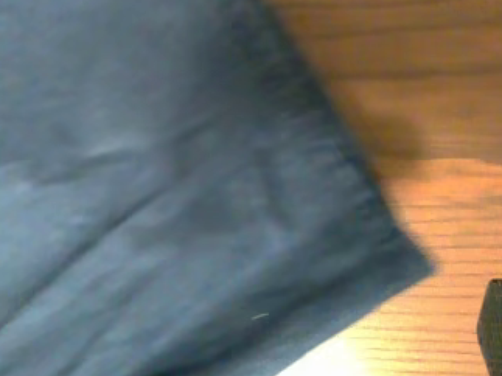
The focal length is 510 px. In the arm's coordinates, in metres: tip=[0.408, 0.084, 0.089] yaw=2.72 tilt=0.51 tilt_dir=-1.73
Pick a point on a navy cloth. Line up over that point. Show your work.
Navy cloth: pixel (39, 128)
Where the gripper would land: (264, 247)
Error right in the picture: about -0.092 m
Error up in the picture: about 0.045 m
Picture right, in the arm's axes = (cos(yaw), sin(yaw)) = (cos(2.72), sin(2.72)) = (-0.912, 0.409)
Picture up, in the arm's axes = (-sin(yaw), cos(yaw)) = (-0.409, -0.912)
Move = error right * picture right + error up * picture up = -0.092 * (-0.912, 0.409) + 0.045 * (-0.409, -0.912) = (0.065, -0.079) m
New position = tip + move = (0.408, 0.084) + (0.065, -0.079) = (0.473, 0.005) m
Length of the move = sqrt(0.065^2 + (-0.079)^2) = 0.102 m
Lined up before the move (within 0.02 m)? 0.102 >= 0.02, so no
